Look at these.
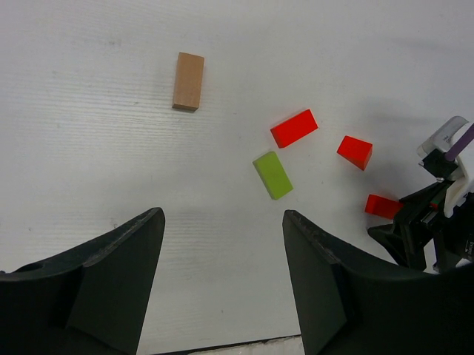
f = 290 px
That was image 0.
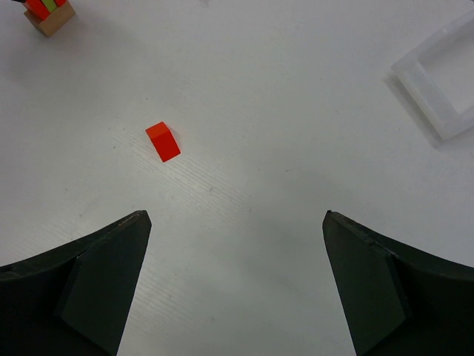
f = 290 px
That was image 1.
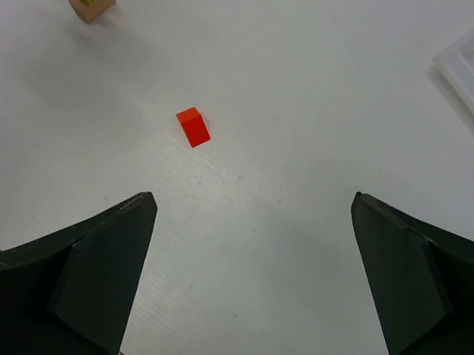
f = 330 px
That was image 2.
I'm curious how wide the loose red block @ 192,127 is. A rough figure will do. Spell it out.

three centimetres

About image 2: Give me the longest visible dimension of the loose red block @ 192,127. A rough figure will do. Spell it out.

five centimetres

